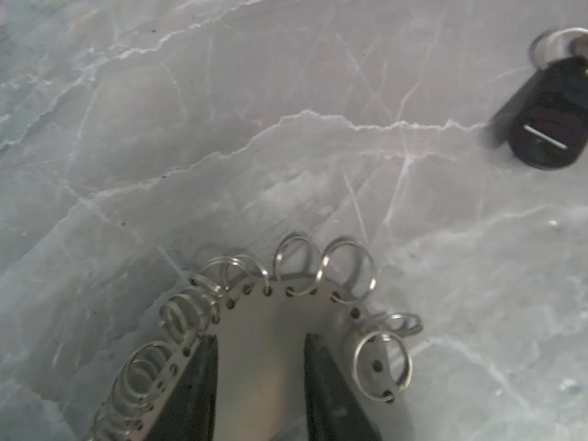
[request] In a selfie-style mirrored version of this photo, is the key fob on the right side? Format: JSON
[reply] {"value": "no"}
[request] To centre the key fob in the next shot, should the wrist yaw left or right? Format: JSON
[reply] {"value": "right"}
